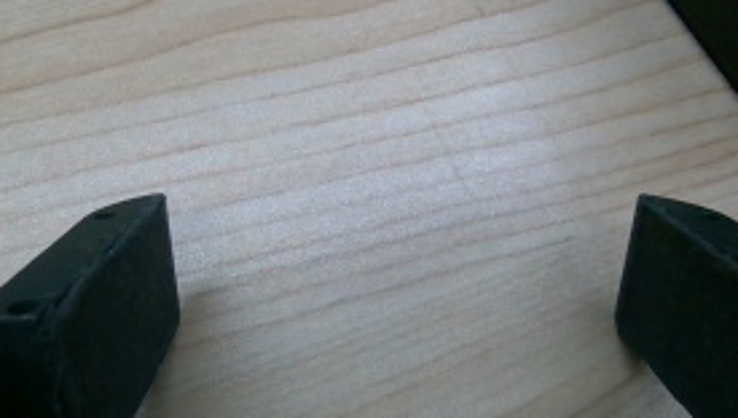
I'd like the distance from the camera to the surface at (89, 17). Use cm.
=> ~13.1 centimetres
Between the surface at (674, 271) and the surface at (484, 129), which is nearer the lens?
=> The surface at (674, 271)
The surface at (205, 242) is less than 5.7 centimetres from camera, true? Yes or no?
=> No
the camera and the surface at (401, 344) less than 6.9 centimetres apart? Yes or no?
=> No
